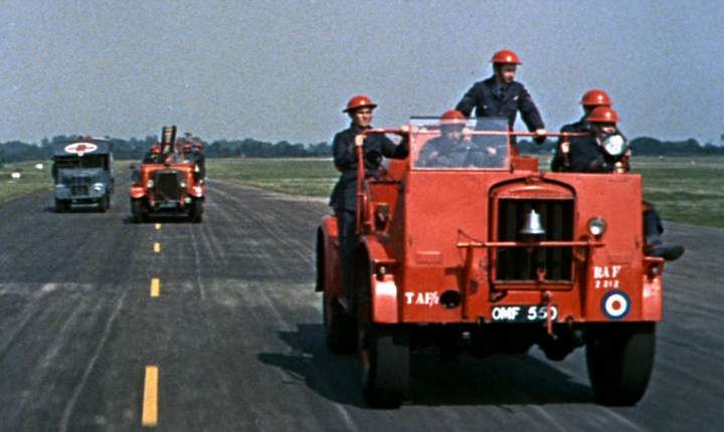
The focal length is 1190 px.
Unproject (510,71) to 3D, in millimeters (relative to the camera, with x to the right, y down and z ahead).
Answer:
(1339, -1302, 10711)

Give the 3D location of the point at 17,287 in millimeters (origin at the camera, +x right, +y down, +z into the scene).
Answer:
(-5206, 1087, 17938)

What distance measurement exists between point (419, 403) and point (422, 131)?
2.15 m

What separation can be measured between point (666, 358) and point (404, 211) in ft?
14.1

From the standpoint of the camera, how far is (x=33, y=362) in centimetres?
1119

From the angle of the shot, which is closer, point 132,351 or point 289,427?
point 289,427

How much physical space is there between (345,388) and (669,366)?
10.7 feet

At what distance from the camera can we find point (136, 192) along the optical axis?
116 ft

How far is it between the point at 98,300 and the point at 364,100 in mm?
6769

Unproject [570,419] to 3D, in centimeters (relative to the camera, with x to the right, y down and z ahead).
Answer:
(154, 150, 876)

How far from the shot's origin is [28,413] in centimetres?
891

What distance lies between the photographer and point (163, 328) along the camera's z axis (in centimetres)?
1355

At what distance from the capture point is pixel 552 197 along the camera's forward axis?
8.66 m

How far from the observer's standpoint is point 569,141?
9.98 meters

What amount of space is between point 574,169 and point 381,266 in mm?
2136

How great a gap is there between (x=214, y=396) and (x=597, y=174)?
3.52 metres

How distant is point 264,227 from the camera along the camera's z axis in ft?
110

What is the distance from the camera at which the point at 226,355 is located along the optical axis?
1170 centimetres

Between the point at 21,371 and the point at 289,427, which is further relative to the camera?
the point at 21,371

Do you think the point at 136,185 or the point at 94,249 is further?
the point at 136,185

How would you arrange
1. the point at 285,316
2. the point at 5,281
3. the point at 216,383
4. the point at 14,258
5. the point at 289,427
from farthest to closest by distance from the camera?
the point at 14,258 → the point at 5,281 → the point at 285,316 → the point at 216,383 → the point at 289,427

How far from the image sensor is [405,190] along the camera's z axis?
8.66 meters

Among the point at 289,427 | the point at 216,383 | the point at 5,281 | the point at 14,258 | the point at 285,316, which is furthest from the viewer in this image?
the point at 14,258
